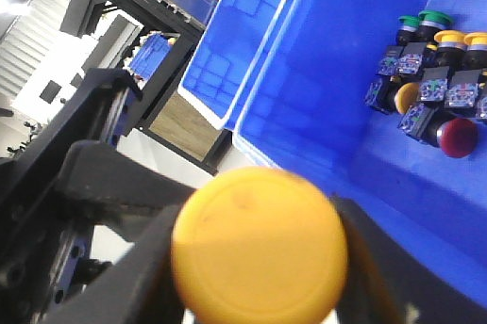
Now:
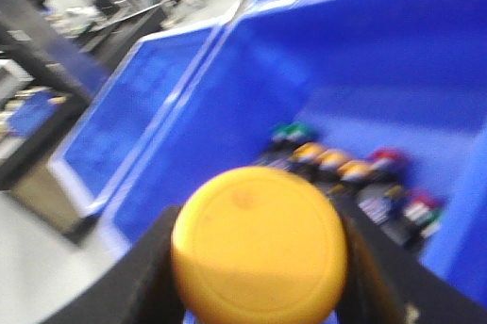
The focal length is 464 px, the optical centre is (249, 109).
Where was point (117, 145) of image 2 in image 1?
[232, 69]
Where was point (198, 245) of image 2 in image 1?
moved
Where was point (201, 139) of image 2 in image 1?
[319, 42]
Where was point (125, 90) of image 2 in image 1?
[232, 11]
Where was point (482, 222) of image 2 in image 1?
out of view
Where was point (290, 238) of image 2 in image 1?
moved
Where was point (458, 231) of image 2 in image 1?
out of view
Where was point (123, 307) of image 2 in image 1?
on the gripper
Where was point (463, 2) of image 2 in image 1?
out of view
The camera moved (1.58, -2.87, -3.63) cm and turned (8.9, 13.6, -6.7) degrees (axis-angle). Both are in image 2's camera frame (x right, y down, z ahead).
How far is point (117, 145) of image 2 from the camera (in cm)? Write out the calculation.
Match in image 1: (232, 69)
Lens distortion: small
With the camera's turn undone = (232, 69) rotated by (-8.9, -13.6, 6.7) degrees = (119, 133)
Shift in y = 133 - 145 = -12 px
Pixels from centre = 133 - 109 = 24 px
Depth = (focal length × move down - pixels from centre × move ahead) / shift = (464 × (-2.87) - 24 × (-3.63)) / (-12) = (-1331.68 - (-87.12)) / (-12) = -1244.56 / (-12) = 103.7 cm
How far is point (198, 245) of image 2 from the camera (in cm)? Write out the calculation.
Match in image 1: it moved, so can't triangulate
Depth by eye ≈ 9.8 cm
